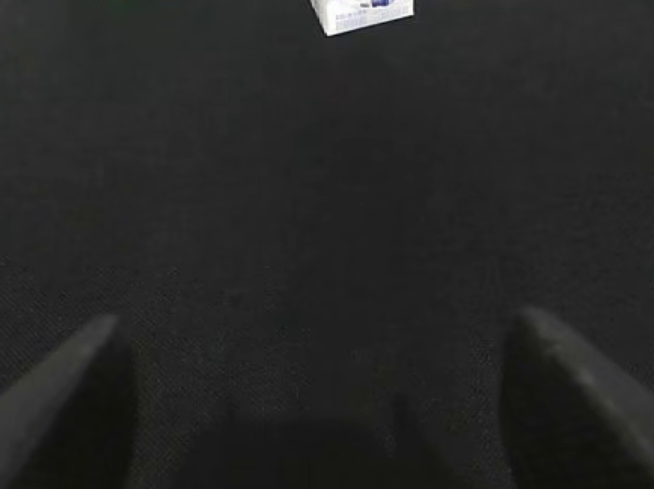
How far does the camera sit from the spot at (317, 196)? (in inches) Leave out the unit.
=> 12.5
I'd like the distance from the camera to the spot at (382, 104). (in inches) Leave out the unit.
=> 13.5
Need depth of the spot at (198, 0) from the camera. (in inches) Leave out the unit.
=> 15.6
Let me know the depth of the spot at (555, 65). (in inches) Leave out the unit.
=> 13.7
From where this photo was taken, how far away is the spot at (436, 53)? (in inches) Leave out the unit.
=> 14.2
How far back from the lens is the spot at (464, 42)? (in inches) Leave out the unit.
=> 14.3
